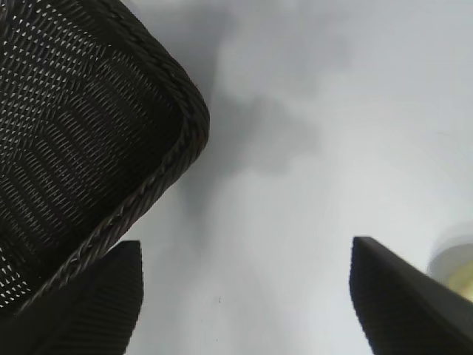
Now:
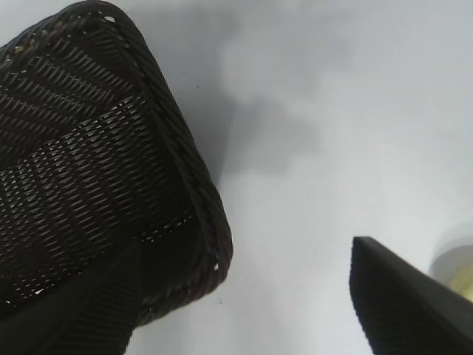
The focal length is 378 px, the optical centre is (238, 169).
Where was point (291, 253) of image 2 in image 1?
[289, 251]
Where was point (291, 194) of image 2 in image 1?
[289, 192]
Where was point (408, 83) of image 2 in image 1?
[406, 82]
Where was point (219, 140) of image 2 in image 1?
[218, 138]
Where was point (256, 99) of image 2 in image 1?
[254, 97]
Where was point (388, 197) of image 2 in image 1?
[386, 195]
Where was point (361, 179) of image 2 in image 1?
[359, 177]
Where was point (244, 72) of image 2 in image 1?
[243, 70]
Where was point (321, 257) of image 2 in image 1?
[319, 256]
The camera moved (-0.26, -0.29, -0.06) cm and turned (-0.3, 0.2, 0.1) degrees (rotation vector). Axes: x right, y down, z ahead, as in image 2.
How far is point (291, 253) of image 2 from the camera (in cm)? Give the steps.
Match in image 1: (289, 251)
Lens distortion: small
With the camera's turn undone = (289, 251) rotated by (0.3, -0.2, -0.1) degrees = (288, 249)
Parallax in y = 249 - 253 = -4 px, too small to triangulate
Depth ≈ 31.7 cm
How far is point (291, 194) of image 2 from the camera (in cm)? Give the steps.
Match in image 1: (289, 192)
Lens distortion: small
With the camera's turn undone = (289, 192) rotated by (0.3, -0.2, -0.1) degrees = (288, 190)
Parallax in y = 190 - 194 = -4 px, too small to triangulate
Depth ≈ 32.0 cm
